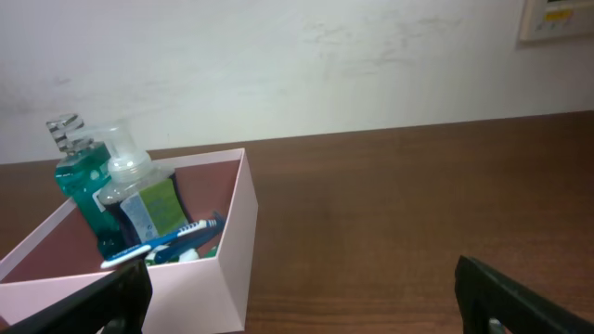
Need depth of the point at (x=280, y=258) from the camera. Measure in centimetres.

about 33.8 centimetres

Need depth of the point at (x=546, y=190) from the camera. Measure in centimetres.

about 37.6 centimetres

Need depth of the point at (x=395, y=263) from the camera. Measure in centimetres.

about 31.0 centimetres

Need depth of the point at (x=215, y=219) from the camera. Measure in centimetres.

about 39.7 centimetres

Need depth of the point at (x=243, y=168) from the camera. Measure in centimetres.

about 36.1 centimetres

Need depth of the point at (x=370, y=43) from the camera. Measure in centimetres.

about 52.2 centimetres

